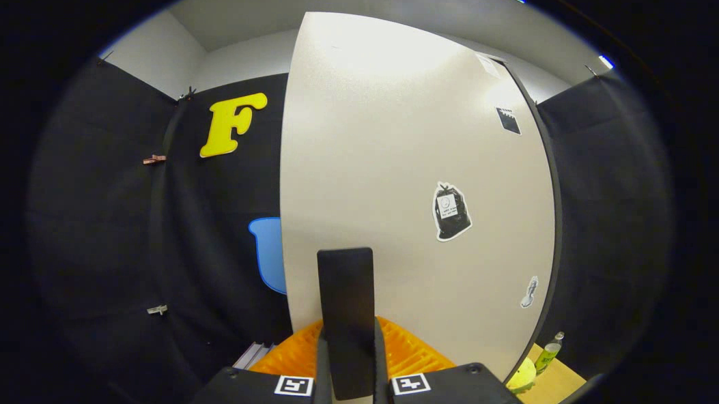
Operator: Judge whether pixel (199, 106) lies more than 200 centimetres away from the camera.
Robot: No
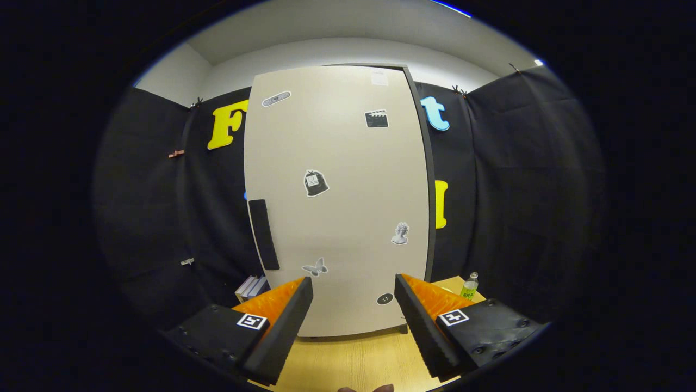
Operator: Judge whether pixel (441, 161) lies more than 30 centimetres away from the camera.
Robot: Yes
